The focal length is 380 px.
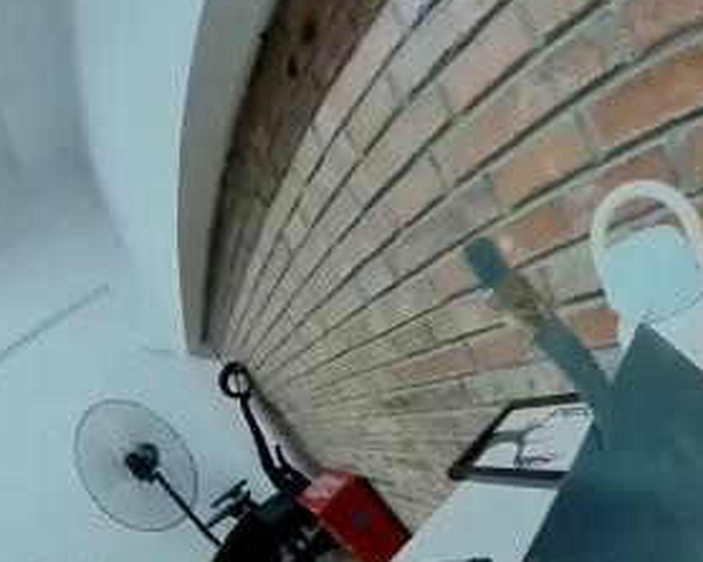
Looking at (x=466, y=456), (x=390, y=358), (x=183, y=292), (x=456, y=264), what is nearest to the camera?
(x=466, y=456)

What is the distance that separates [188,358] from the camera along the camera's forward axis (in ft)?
8.782

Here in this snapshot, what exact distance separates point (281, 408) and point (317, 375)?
76.0 cm

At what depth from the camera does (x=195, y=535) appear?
2.242 m

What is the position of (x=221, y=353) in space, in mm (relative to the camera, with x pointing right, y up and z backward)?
(-791, -403, -2409)

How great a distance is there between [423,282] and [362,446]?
2.590ft

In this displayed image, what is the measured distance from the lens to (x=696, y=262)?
17.8cm

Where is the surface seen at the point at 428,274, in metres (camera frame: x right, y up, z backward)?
(0.106, 0.011, -0.547)

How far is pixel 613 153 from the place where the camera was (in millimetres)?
277

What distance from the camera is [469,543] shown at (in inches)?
11.57

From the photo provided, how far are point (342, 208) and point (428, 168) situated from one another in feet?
0.714

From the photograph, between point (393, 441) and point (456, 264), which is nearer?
point (456, 264)

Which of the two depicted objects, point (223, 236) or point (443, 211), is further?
point (223, 236)

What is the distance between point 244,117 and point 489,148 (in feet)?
1.942

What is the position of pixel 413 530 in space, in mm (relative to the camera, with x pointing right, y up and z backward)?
(172, -923, -1248)

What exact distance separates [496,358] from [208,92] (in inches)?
24.61

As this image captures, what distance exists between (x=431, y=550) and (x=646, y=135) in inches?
17.24

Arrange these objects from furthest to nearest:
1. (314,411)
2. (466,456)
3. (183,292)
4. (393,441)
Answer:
(183,292)
(314,411)
(393,441)
(466,456)

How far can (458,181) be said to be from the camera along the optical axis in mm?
437

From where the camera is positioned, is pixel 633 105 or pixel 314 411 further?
pixel 314 411

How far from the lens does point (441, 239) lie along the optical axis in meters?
0.497

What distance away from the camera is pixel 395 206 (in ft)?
1.794

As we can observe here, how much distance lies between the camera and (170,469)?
2169 mm
